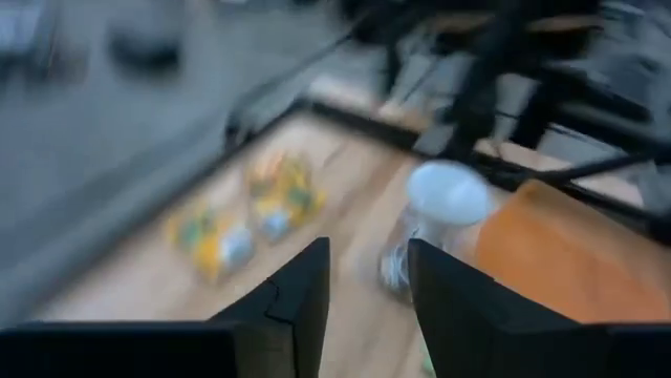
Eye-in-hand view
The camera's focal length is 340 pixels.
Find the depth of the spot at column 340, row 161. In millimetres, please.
About 660 mm
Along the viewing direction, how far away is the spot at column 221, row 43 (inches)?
About 122.0 in
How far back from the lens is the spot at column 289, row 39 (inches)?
About 129.8 in
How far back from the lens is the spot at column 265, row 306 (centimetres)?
About 6.4 cm
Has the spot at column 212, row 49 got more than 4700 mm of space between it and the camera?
No
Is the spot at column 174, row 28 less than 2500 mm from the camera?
No
